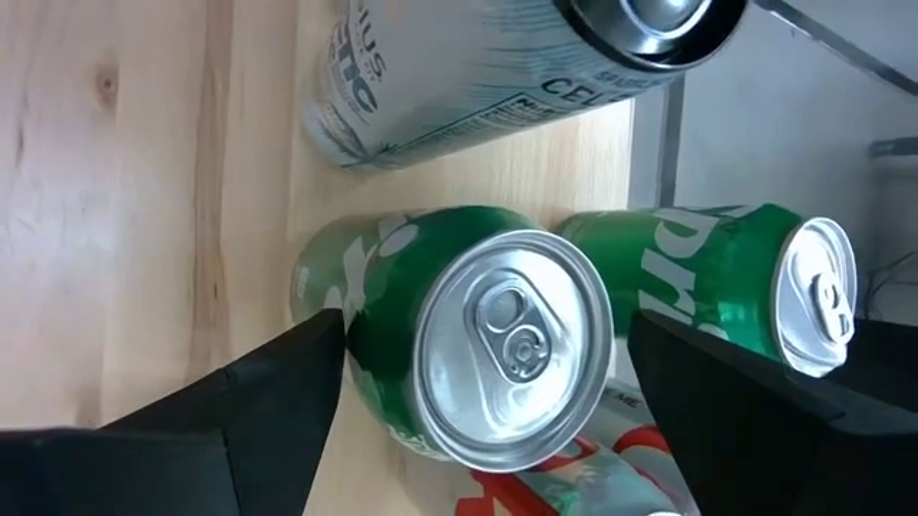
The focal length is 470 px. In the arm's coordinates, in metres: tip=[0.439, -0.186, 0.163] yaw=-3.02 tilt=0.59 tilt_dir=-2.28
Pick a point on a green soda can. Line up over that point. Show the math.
Green soda can: pixel (469, 295)
Where the gripper would land: (502, 333)
Offset right in the picture ~ -0.012 m
Offset up in the picture ~ 0.010 m
Picture right, in the arm's axes = (cos(yaw), sin(yaw)) = (cos(-3.02), sin(-3.02)) = (-0.993, -0.121)
Picture up, in the arm's axes = (-sin(yaw), cos(yaw)) = (0.121, -0.993)
Move = offset right * picture right + offset up * picture up = -0.012 * (-0.993, -0.121) + 0.010 * (0.121, -0.993) = (0.013, -0.008) m
New position = tip + move = (0.439, -0.186) + (0.013, -0.008) = (0.452, -0.194) m
Length of the move = sqrt(0.013**2 + (-0.008)**2) = 0.015 m
Already lined up (within 0.02 m)? 0.015 < 0.02, so yes
